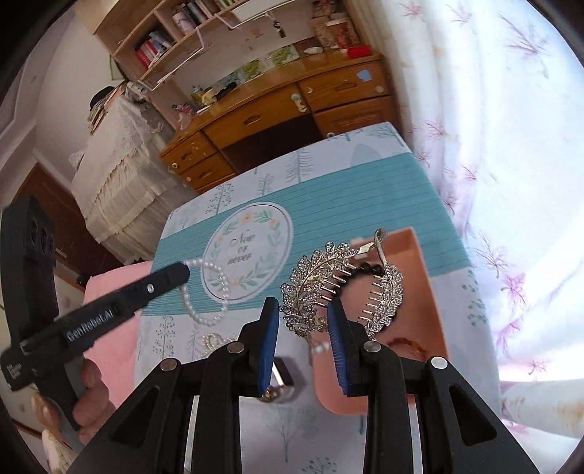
pink tray pixel = (419, 263)
depth at the teal cloth seen at (365, 190) (m) = 0.345
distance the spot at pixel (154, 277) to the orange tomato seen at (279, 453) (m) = not in view
